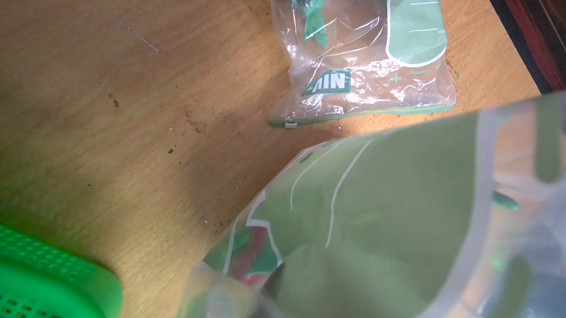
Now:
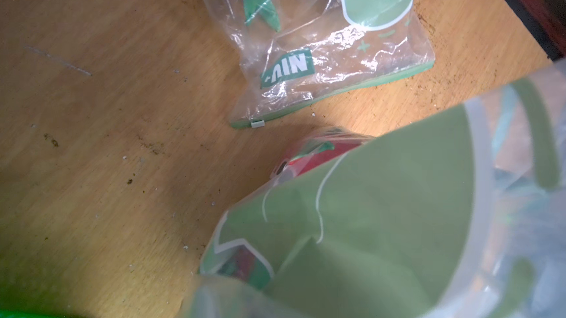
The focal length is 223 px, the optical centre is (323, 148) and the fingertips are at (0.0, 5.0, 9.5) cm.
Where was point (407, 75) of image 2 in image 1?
[428, 111]
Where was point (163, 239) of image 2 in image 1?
[187, 209]
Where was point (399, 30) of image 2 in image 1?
[429, 71]
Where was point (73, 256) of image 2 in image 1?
[108, 206]
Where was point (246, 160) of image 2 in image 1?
[274, 155]
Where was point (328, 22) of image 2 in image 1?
[371, 52]
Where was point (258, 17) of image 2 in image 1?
[312, 36]
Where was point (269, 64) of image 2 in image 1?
[314, 77]
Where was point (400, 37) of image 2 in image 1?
[429, 77]
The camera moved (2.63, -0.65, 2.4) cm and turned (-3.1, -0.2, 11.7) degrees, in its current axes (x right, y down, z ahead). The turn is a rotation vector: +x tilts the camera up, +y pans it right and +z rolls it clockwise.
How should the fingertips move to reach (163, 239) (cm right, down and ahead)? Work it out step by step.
Match in image 1: (187, 209)
Lens distortion: small
With the camera's turn undone = (187, 209) rotated by (3.1, 0.2, -11.7) degrees = (204, 222)
Disparity in x = 204 - 163 = 41 px
Pixels from centre = 204 - 323 = -119 px
Depth = (focal length * move right - pixels from centre * move ahead) / disparity = (223 * 2.63 - (-119) * 2.4) / 41 = (586.49 - (-285.6)) / 41 = 872.09 / 41 = 21.3 cm
Right of the camera ~ -15.4 cm
Down from the camera ~ 8.1 cm
From the fingertips = (right, down, depth) - fingertips = (-15.4, 8.1, 21.3) - (0.0, 5.0, 9.5) = (-15.4, 3.1, 11.8) cm
Between the fingers? no
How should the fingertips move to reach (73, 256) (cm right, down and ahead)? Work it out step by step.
Match in image 1: (108, 206)
Lens distortion: small
With the camera's turn undone = (108, 206) rotated by (3.1, 0.2, -11.7) degrees = (128, 234)
Disparity in x = 128 - 73 = 55 px
Pixels from centre = 128 - 323 = -195 px
Depth = (focal length * move right - pixels from centre * move ahead) / disparity = (223 * 2.63 - (-195) * 2.4) / 55 = (586.49 - (-468)) / 55 = 1054.49 / 55 = 19.2 cm
Right of the camera ~ -21.7 cm
Down from the camera ~ 8.6 cm
From the fingertips = (right, down, depth) - fingertips = (-21.7, 8.6, 19.2) - (0.0, 5.0, 9.5) = (-21.7, 3.6, 9.7) cm
Between the fingers? no
